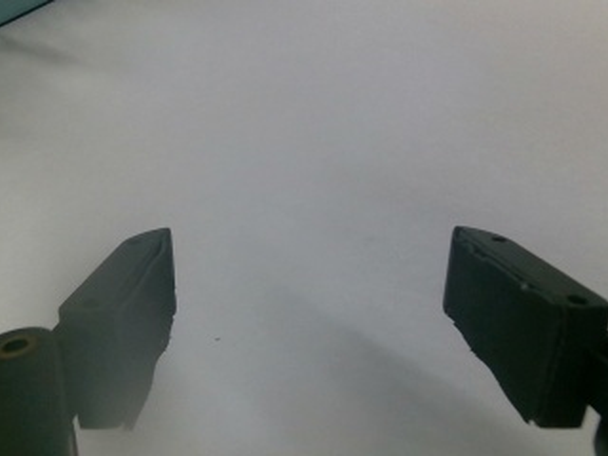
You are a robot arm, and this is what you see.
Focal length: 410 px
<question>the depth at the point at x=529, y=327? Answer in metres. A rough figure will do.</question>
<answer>approx. 0.07 m</answer>
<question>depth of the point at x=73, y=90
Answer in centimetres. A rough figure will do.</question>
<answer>approx. 25 cm</answer>
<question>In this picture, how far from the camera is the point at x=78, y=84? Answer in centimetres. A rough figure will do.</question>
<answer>approx. 26 cm</answer>
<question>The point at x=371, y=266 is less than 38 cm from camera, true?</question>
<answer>yes</answer>
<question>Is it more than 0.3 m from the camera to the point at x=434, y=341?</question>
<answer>no</answer>
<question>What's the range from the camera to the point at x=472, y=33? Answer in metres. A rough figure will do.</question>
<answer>approx. 0.25 m</answer>
